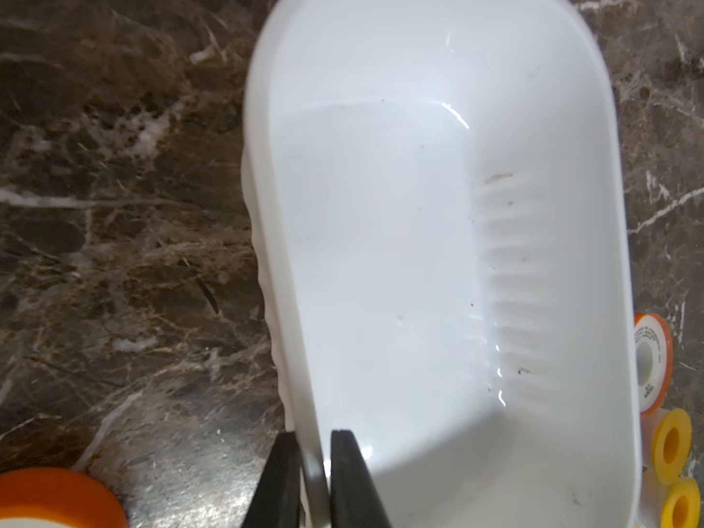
distant one of the surface at (112, 161), the surface at (529, 184) ... The surface at (529, 184).
farther object (the surface at (219, 438) | the surface at (559, 112)) ... The surface at (559, 112).
the surface at (522, 227) or the surface at (345, 252) nearer camera ... The surface at (345, 252).
the surface at (77, 48) range from camera ... 11cm.
the surface at (345, 252) / the surface at (559, 112) distance ... 12cm.
